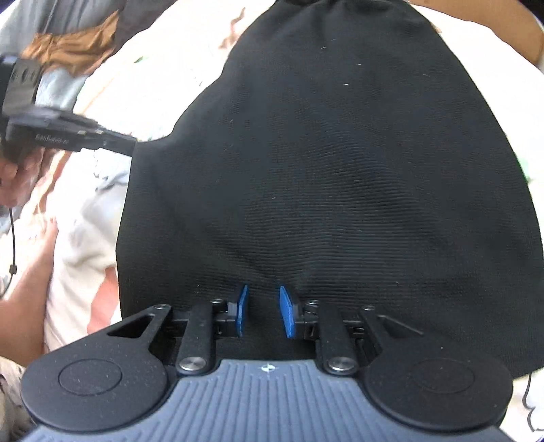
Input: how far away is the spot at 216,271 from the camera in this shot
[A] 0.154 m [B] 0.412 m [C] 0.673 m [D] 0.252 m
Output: A
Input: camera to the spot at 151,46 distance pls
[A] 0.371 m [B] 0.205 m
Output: A
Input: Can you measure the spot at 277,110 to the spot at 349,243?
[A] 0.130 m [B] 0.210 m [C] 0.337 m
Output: A
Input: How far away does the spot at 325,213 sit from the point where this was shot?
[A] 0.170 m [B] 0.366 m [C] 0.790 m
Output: A
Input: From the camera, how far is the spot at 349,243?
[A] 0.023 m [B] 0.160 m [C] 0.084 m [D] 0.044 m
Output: B
